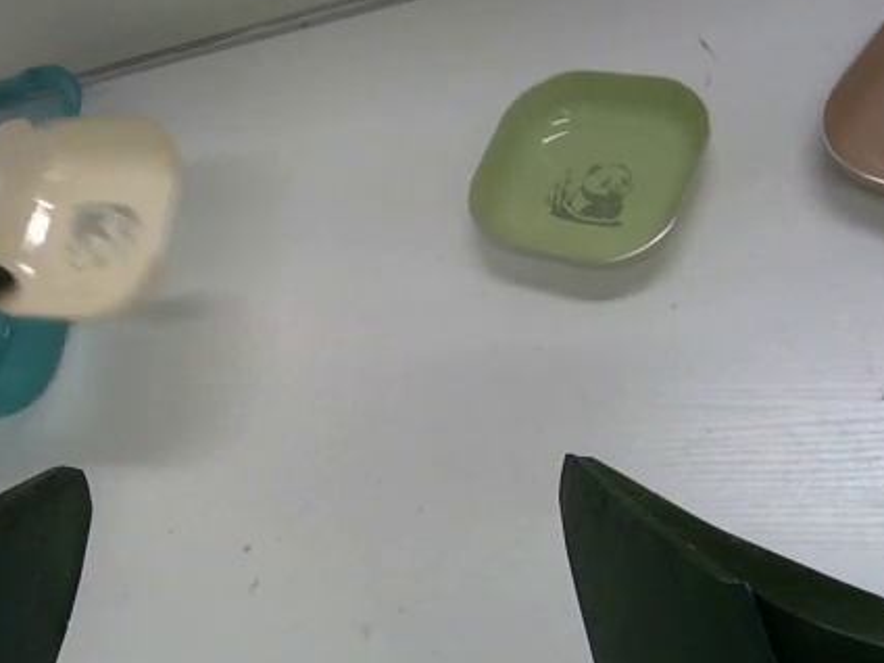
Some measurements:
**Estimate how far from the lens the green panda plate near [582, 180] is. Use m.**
0.567 m

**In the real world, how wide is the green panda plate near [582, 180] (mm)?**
137 mm

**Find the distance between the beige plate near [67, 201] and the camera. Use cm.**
55.9 cm

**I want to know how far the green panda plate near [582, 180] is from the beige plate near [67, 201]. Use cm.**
35.3 cm

